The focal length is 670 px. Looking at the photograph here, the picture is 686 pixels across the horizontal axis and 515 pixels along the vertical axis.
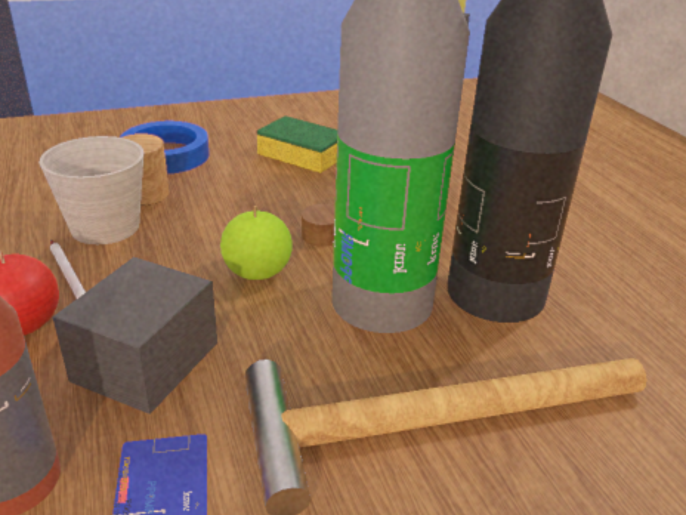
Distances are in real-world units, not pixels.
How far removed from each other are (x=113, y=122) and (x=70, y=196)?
320mm

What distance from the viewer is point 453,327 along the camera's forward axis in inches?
21.75

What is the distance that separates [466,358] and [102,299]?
27.4 cm

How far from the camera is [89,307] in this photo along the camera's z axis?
462 millimetres

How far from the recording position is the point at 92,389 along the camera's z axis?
1.565 ft

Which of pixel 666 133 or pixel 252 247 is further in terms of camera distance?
pixel 666 133

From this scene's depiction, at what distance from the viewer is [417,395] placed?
45.0cm

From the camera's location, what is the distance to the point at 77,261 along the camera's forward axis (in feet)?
2.016

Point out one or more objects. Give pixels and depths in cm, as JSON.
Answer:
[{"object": "cup", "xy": [101, 196], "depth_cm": 60.3}, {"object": "sponge", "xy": [299, 144], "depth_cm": 77.8}, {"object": "hammer", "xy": [402, 415], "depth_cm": 44.2}]

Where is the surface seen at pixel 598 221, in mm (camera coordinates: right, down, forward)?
(274, -39, 712)

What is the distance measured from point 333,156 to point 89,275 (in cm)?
32.2

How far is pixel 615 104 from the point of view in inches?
40.25

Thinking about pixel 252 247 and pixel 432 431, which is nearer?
pixel 432 431

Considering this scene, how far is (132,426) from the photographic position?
453 millimetres

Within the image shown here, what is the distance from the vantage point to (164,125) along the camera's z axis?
0.826 m

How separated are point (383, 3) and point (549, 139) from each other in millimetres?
152

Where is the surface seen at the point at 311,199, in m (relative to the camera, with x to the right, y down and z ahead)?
(-0.034, -0.064, 0.730)

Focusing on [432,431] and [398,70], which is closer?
[398,70]
